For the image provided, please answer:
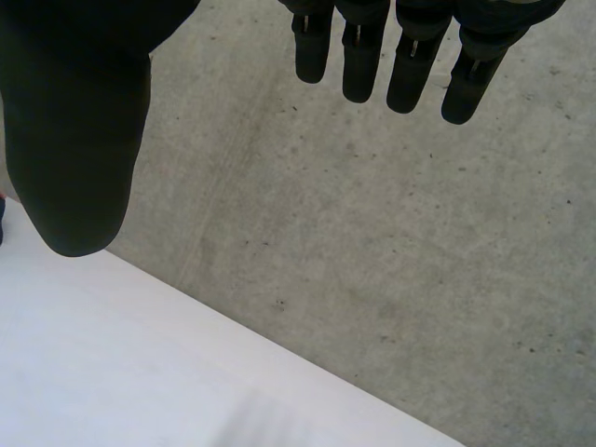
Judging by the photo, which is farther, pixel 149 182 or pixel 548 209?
pixel 149 182

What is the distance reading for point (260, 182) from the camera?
0.71 m

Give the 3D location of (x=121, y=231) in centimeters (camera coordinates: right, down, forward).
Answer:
(-36.7, 2.3, 77.4)

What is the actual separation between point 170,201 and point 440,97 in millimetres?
553

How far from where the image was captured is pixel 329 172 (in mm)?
689

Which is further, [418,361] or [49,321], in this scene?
[418,361]

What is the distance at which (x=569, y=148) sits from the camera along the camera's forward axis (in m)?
0.61

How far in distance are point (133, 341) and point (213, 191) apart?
0.32 m

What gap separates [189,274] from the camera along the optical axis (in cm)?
74.9

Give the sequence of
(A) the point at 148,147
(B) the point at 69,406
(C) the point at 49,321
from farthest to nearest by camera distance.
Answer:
1. (A) the point at 148,147
2. (C) the point at 49,321
3. (B) the point at 69,406

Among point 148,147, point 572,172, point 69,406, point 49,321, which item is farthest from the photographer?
point 148,147

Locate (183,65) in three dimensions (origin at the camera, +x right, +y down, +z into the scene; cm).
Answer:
(-22.3, -31.1, 73.4)

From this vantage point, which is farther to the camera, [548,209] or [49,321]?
[548,209]

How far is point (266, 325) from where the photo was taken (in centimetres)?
72.3

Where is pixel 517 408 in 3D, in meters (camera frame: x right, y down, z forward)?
(0.394, 0.333, 0.643)

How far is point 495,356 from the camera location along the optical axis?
64.6cm

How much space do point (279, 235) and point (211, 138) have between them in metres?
0.24

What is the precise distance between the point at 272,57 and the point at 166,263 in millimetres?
462

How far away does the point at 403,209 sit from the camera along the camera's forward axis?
0.67 meters

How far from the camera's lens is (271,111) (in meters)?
0.70

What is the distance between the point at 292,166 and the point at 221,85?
21.7 centimetres

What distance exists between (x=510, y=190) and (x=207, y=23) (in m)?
0.65

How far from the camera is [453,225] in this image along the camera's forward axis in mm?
652
